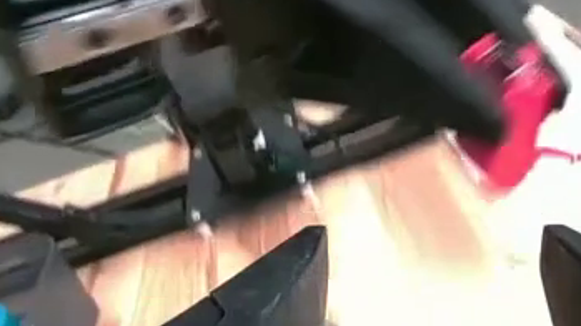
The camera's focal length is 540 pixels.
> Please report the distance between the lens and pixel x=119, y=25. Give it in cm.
14.5 cm
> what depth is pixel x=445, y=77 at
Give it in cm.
11.0 cm
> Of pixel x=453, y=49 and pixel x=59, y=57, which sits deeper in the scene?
pixel x=59, y=57
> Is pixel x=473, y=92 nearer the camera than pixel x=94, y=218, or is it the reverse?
pixel x=473, y=92
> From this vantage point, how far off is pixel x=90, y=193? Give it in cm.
67.8 cm
